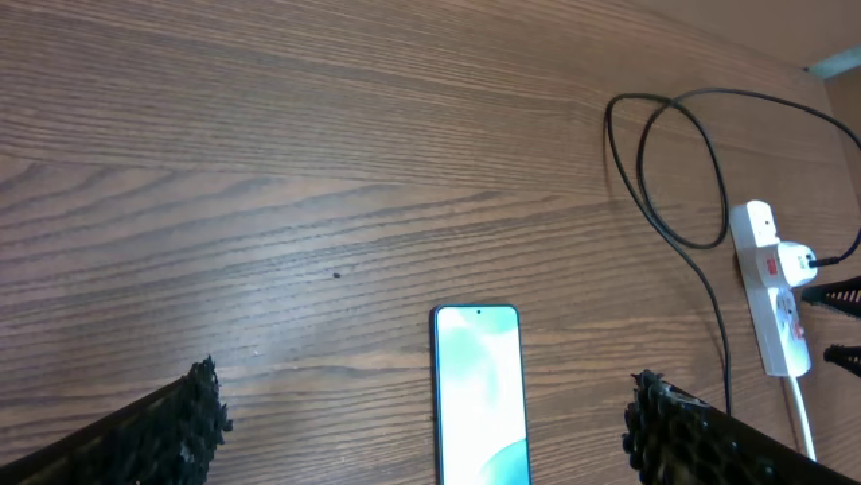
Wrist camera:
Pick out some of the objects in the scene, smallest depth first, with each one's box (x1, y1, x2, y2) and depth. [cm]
- blue smartphone: [432, 304, 531, 485]; 31.2 cm
- white plug adapter: [729, 201, 817, 377]; 48.3 cm

